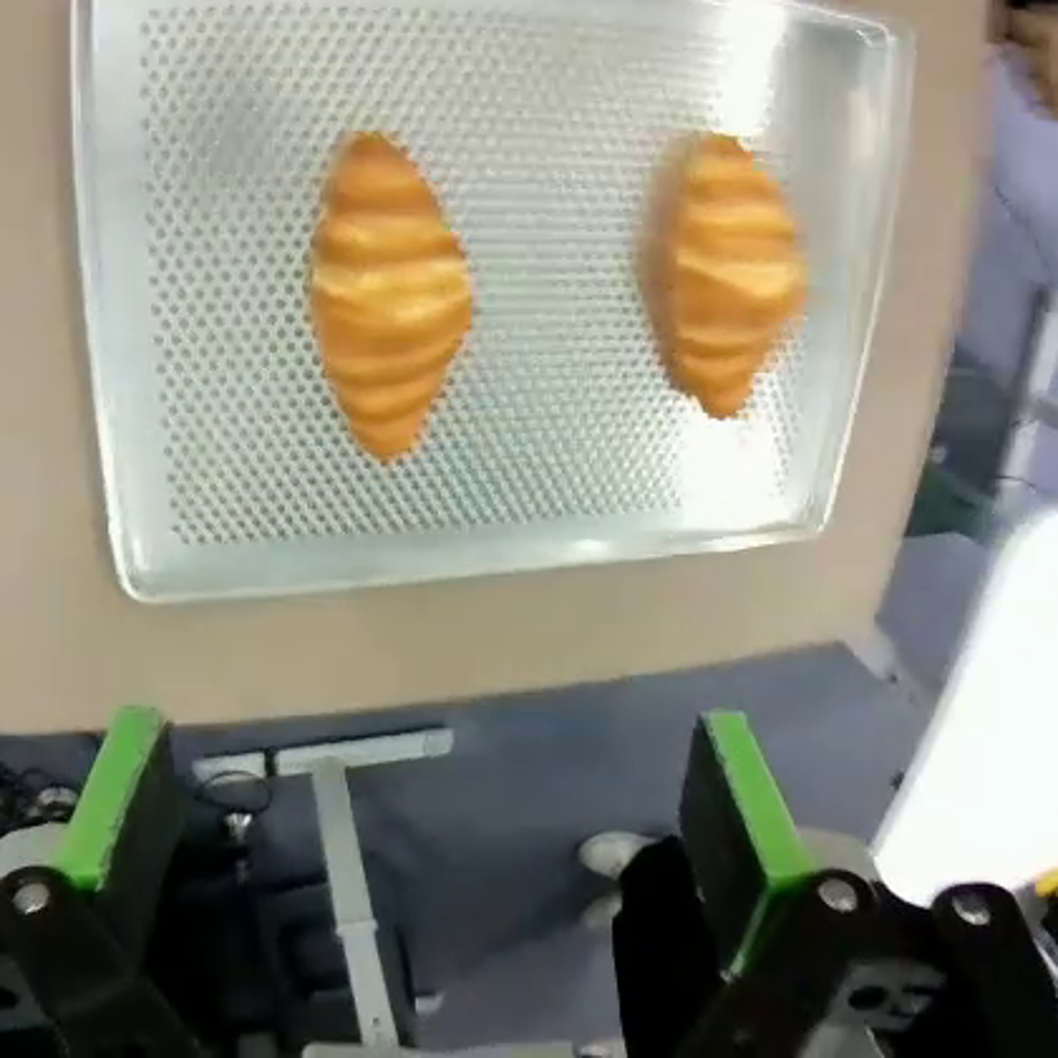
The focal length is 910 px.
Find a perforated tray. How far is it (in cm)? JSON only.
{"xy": [540, 81], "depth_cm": 38.5}
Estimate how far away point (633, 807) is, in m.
2.02
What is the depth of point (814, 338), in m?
0.48
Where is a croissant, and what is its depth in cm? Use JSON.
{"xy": [389, 288], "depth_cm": 36.5}
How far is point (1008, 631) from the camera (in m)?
0.65
